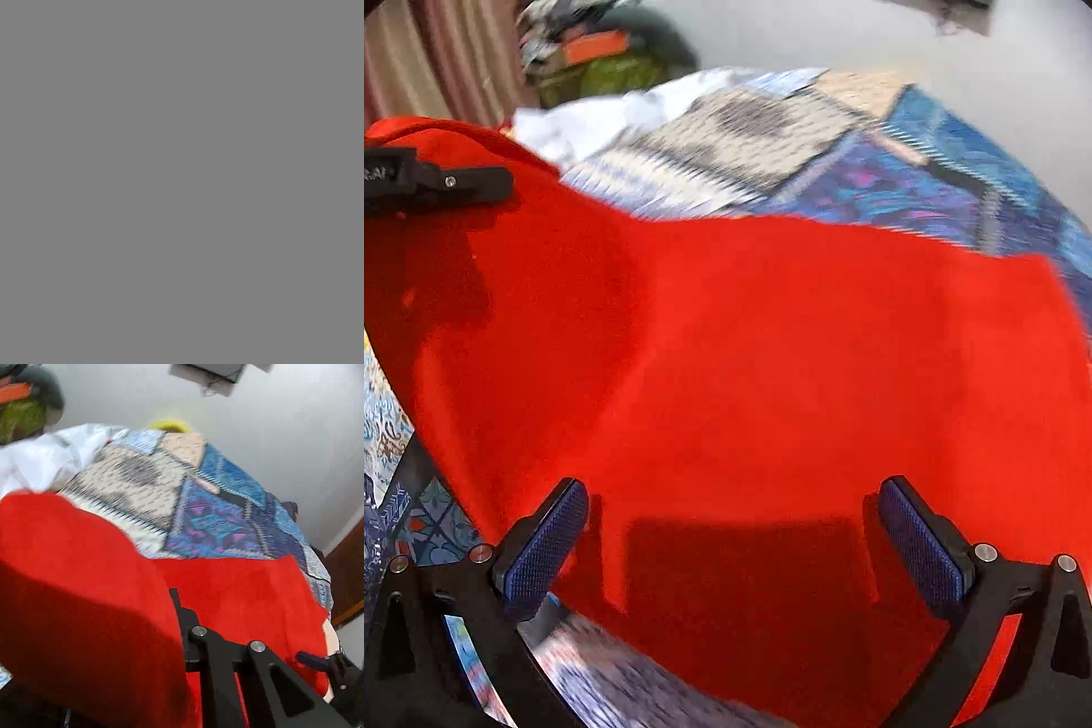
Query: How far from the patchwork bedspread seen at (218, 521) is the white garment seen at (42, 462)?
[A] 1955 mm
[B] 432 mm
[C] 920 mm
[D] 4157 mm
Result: B
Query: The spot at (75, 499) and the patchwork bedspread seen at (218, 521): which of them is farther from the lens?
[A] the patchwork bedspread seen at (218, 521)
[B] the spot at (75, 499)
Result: A
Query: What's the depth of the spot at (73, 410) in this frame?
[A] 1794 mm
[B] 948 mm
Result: B
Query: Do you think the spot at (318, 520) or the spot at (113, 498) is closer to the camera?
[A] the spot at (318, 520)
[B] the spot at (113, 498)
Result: B
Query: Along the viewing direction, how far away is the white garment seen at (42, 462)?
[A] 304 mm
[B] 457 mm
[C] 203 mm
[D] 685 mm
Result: A
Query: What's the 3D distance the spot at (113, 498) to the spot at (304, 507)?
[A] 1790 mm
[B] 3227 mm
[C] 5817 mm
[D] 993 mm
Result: A
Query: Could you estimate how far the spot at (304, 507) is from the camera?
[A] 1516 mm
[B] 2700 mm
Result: A
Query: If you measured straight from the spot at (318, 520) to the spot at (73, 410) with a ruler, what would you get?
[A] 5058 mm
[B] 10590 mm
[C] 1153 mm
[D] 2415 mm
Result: D
